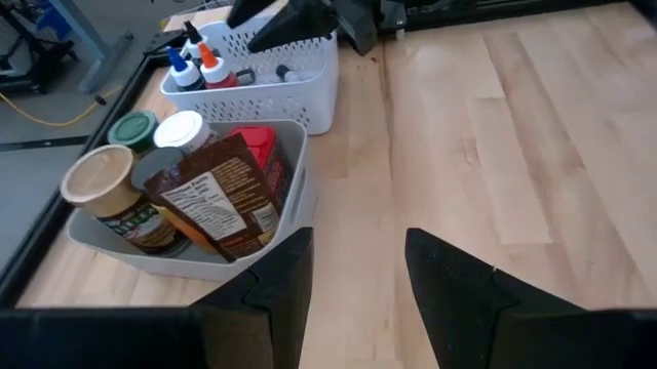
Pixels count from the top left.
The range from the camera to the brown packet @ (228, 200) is 26.4 centimeters.
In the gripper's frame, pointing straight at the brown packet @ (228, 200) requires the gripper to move down.
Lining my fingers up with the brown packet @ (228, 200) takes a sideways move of 9.3 centimeters left.
